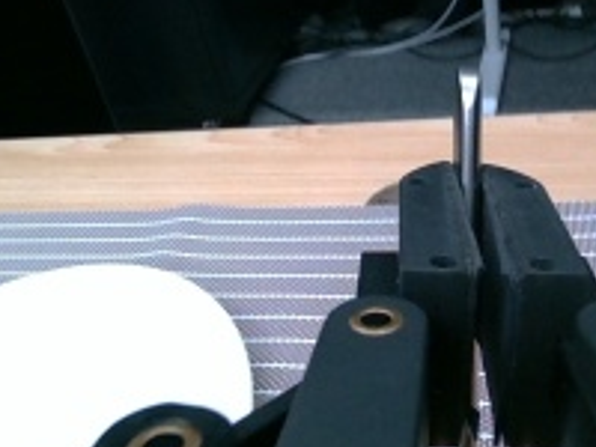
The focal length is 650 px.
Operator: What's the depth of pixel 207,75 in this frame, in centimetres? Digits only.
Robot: 154.6
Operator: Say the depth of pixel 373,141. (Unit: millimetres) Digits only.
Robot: 383
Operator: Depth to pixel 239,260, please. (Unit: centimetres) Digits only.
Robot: 33.1
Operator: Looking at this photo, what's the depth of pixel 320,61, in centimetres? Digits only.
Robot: 191.4
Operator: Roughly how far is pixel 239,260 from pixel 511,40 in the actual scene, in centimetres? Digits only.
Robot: 161.1
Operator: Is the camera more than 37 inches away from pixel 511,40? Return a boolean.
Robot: true
